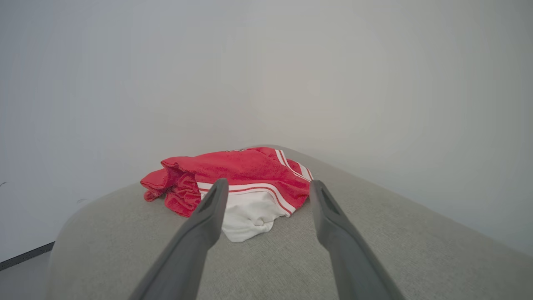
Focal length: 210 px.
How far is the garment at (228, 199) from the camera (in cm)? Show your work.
True span ~ 14.2 cm
Edge pixels: (223, 151), (233, 241)
Apparent span = sqrt((233 - 223)**2 + (241 - 151)**2) = 91 px
Distance = focal length * true span / apparent span = 210 * 14.2 / 91 = 32.8 cm
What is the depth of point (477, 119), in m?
0.336
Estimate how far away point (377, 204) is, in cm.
33.6
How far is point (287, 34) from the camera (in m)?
0.599
